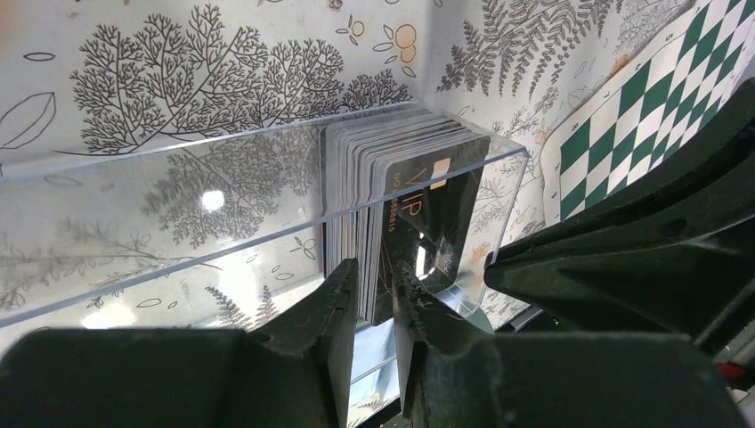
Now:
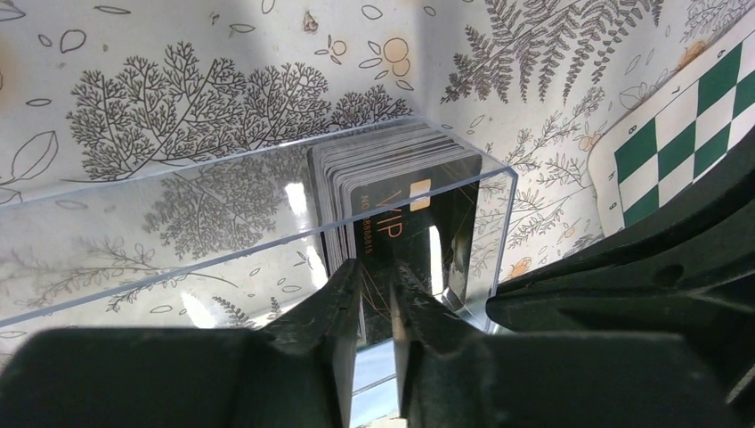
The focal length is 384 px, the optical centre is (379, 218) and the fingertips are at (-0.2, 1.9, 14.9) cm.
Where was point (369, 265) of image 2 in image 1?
[390, 243]
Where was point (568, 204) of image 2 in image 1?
[522, 193]
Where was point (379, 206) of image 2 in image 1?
[409, 184]
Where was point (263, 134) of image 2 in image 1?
[278, 111]
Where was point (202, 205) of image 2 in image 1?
[208, 185]
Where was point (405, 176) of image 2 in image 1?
[429, 156]
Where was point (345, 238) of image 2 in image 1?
[368, 218]
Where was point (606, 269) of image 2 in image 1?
[607, 230]
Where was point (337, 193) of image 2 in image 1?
[366, 171]
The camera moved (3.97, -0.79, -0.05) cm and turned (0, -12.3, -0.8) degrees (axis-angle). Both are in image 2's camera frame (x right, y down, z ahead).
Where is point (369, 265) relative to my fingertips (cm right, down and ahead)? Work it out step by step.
Same point in image 1: (390, 243)
Lens distortion: small
Without the rotation = (390, 243) rotated by (0, 12.3, 0.8) degrees = (474, 244)
Shift in x = 474 − 369 = 105 px
Pixels from centre = 474 − 379 = 95 px
Depth = (focal length × move right − pixels from centre × move ahead) / shift = (384 × 3.97 − 95 × (-0.05)) / 105 = (1524.48 − (-4.75)) / 105 = 1529.23 / 105 = 14.6 cm
Right of the camera = (x − centre x) × depth / focal length = (369 − 379) × 14.6 / 384 = -0.4 cm
Down from the camera = (y − centre y) × depth / focal length = (265 − 218) × 14.6 / 384 = 1.8 cm
Offset = (right, down, depth) − fingertips = (-0.4, 1.8, 14.6) − (-0.2, 1.9, 14.9) = (-0.2, -0.1, -0.3) cm
Between the fingers? yes
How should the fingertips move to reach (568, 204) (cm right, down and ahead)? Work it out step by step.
Same point in image 1: (522, 193)
Lens distortion: small
Without the rotation = (522, 193) rotated by (0, 12.3, 0.8) degrees = (626, 193)
Shift in x = 626 − 568 = 58 px
Pixels from centre = 626 − 379 = 247 px
Depth = (focal length × move right − pixels from centre × move ahead) / shift = (384 × 3.97 − 247 × (-0.05)) / 58 = (1524.48 − (-12.35)) / 58 = 1536.83 / 58 = 26.5 cm
Right of the camera = (x − centre x) × depth / focal length = (568 − 379) × 26.5 / 384 = 13.0 cm
Down from the camera = (y − centre y) × depth / focal length = (204 − 218) × 26.5 / 384 = -1.0 cm
Offset = (right, down, depth) − fingertips = (13.0, -1.0, 26.5) − (-0.2, 1.9, 14.9) = (13.2, -2.9, 11.6) cm
Between the fingers? no
